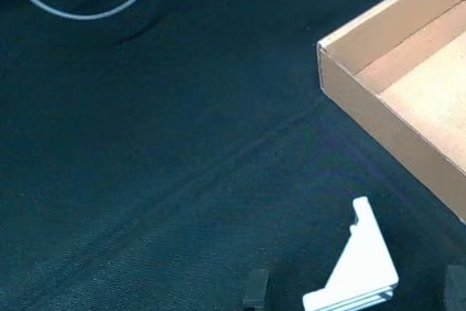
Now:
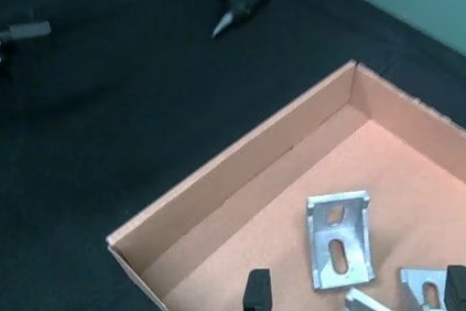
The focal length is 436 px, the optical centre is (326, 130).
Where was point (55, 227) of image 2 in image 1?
[255, 51]
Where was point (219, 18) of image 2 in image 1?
out of view
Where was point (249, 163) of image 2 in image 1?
[431, 3]
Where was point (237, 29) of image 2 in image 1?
out of view
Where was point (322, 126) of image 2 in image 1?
out of view
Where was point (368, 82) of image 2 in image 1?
out of view
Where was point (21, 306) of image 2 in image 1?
[236, 106]
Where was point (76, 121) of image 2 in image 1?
out of view
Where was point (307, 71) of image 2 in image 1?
out of view
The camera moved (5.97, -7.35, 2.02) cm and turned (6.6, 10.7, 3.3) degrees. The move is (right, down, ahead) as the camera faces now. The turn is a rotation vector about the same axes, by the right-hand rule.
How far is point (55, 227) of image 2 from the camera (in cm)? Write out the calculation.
Same point in image 1: (255, 51)
Lens distortion: small
With the camera's turn undone = (255, 51) rotated by (-6.6, -10.7, -3.3) degrees = (166, 106)
Shift in y = 106 - 227 = -121 px
Pixels from centre = 106 - 130 = -24 px
Depth = (focal length * move down - pixels from centre * move ahead) / shift = (436 * (-7.35) - (-24) * 2.02) / (-121) = (-3204.6 - (-48.48)) / (-121) = -3156.12 / (-121) = 26.1 cm
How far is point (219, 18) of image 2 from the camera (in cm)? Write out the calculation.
Same point in image 1: out of view, so can't triangulate
Estimated depth ~ 40.4 cm
